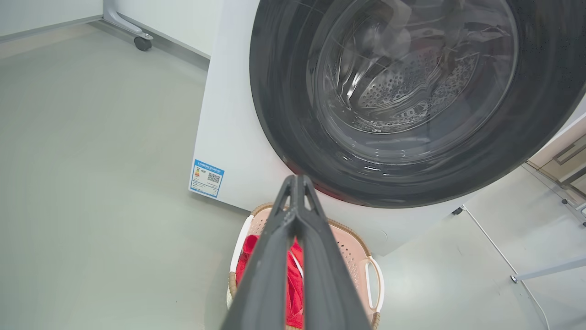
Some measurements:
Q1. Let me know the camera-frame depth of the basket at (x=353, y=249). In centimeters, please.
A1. 52.6 centimeters

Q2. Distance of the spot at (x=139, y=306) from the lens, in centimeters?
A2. 38.7 centimeters

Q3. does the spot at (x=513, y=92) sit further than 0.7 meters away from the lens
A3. no

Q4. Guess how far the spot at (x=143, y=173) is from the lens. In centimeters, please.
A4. 56.8 centimeters

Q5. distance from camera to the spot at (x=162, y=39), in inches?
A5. 40.9 inches

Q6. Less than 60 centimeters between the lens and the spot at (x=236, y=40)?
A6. yes

